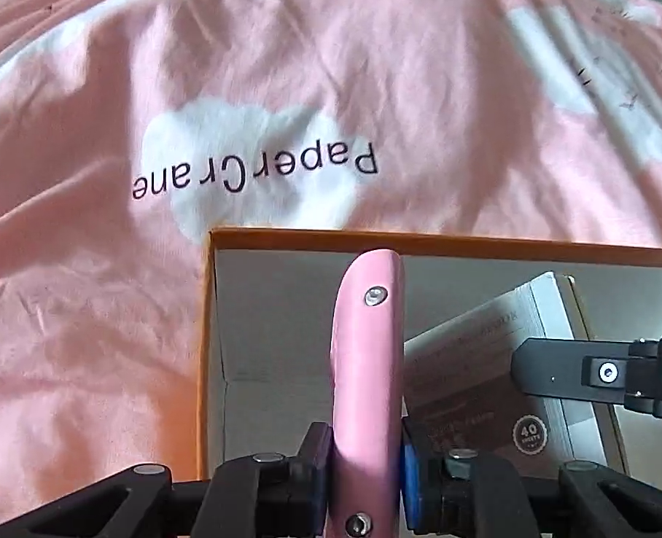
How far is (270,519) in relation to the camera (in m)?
0.097

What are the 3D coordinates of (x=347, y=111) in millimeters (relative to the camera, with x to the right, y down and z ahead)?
(10, -110, 371)

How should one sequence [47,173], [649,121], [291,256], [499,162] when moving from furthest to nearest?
[649,121] → [499,162] → [47,173] → [291,256]

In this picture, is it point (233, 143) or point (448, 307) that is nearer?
point (448, 307)

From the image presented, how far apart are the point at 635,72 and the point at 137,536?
594 millimetres

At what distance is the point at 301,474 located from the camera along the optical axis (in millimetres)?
106

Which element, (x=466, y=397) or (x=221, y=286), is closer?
(x=466, y=397)

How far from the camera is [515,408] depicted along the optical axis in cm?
17.5

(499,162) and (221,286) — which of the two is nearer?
(221,286)

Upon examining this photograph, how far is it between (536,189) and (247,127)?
0.221 meters

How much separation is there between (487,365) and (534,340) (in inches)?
1.11

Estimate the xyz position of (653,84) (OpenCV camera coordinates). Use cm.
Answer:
(35.2, -21.1, 50.3)

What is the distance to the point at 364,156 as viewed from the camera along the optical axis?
1.186 ft

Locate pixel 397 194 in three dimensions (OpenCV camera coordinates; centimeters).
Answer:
(4.4, -5.0, 35.7)

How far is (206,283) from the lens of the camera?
8.76 inches

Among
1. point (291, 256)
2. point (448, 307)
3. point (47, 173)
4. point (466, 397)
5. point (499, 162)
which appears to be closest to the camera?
point (466, 397)

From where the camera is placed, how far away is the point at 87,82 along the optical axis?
1.160 feet

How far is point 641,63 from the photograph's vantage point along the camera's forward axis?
51.0 centimetres

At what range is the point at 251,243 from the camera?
242 millimetres

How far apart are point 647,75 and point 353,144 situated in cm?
38.5

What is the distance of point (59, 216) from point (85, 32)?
150 mm

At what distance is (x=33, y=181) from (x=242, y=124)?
14.9cm

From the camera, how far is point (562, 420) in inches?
6.38
